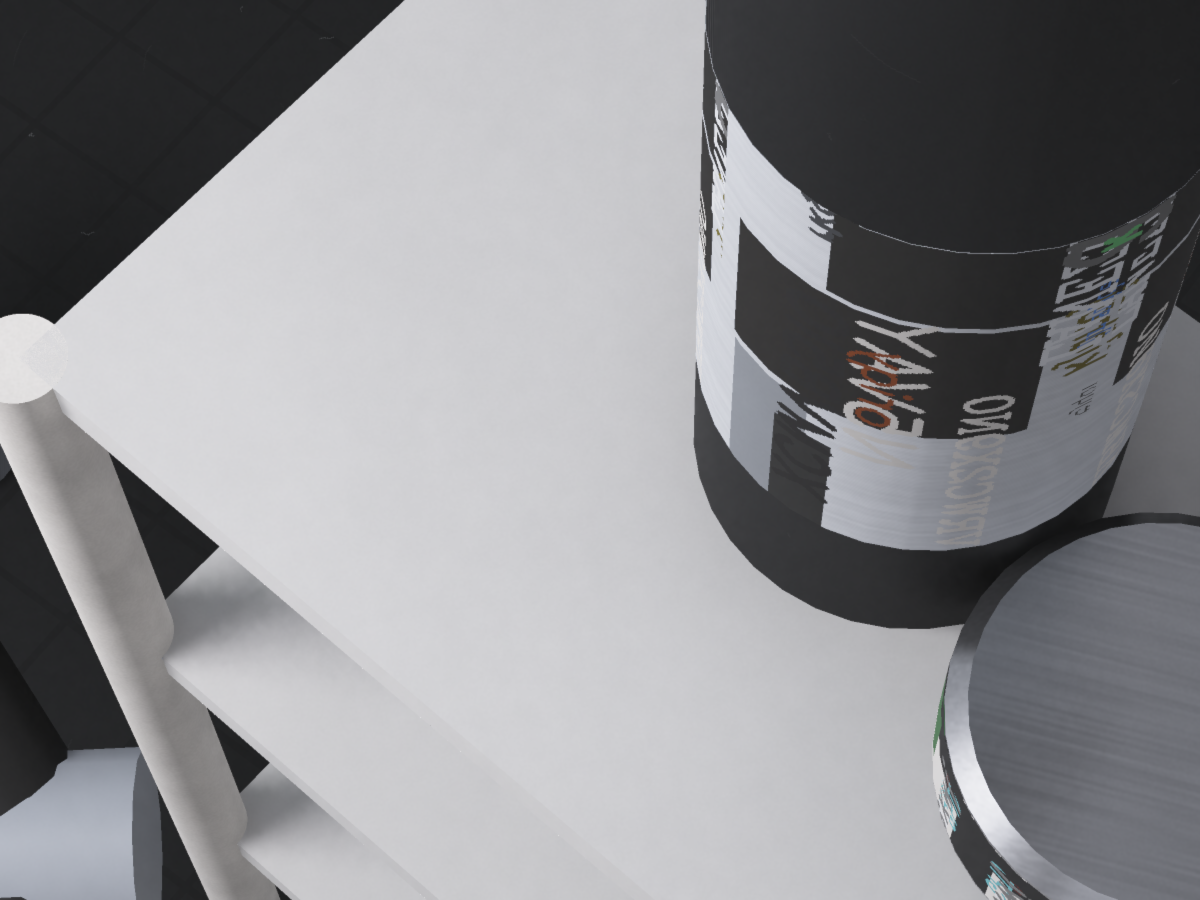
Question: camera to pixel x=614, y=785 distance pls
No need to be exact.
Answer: 59 cm.

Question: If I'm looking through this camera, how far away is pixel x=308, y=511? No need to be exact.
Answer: 62 cm.

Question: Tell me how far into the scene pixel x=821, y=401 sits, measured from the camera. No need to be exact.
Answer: 52 cm.

